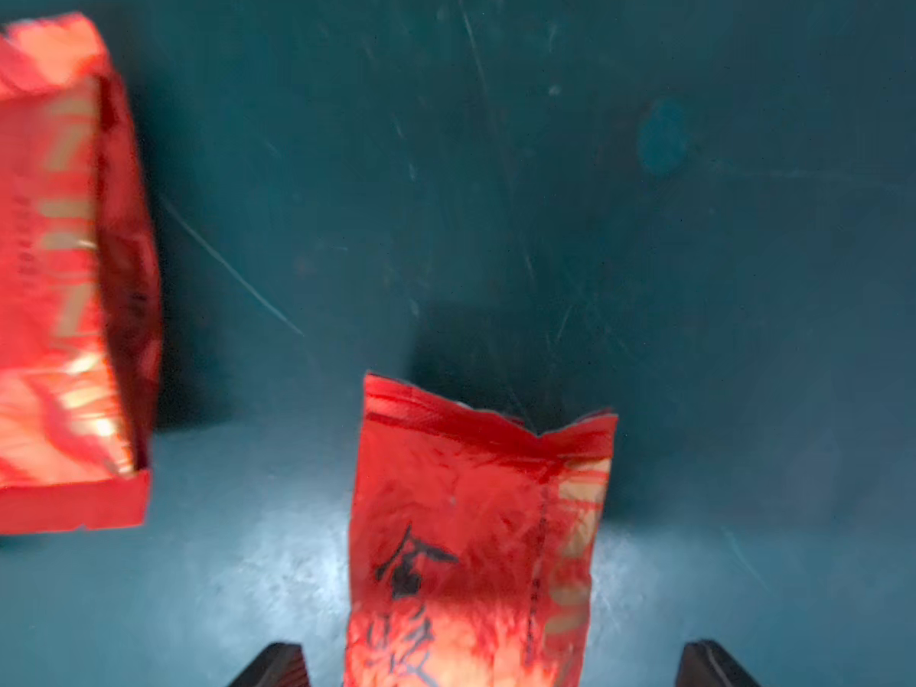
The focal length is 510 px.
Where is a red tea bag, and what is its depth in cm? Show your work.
Pixel: (476, 506)
Endpoints: (351, 587), (588, 621)
Apparent span = sqrt((588 - 351)^2 + (621 - 587)^2) = 239 px
Real span: about 5.2 cm
Depth = focal length * real span / apparent span = 510 * 5.2 / 239 = 11.1 cm
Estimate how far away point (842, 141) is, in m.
0.11
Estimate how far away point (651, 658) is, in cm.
13.5
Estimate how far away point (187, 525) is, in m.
0.14
